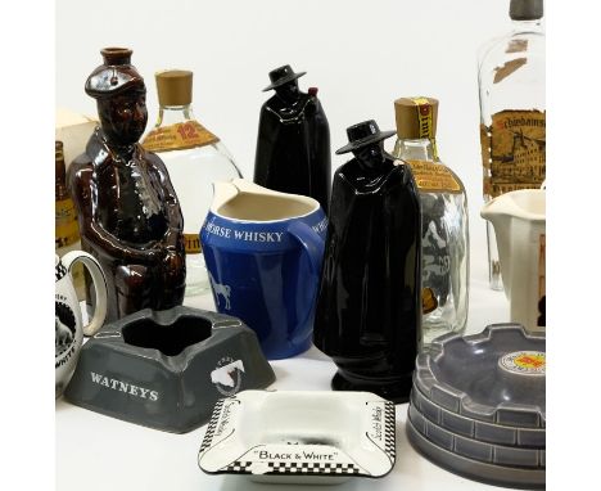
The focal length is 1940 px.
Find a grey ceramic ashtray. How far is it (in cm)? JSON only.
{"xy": [167, 368], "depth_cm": 170.7}
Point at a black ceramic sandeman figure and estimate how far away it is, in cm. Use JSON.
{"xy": [370, 270], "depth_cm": 173.0}
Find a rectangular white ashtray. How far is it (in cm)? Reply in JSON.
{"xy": [301, 437], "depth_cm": 167.9}
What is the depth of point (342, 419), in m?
1.69
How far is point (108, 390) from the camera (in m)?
1.75
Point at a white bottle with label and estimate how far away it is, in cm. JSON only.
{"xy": [437, 221], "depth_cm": 189.0}
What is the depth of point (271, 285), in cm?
184.3
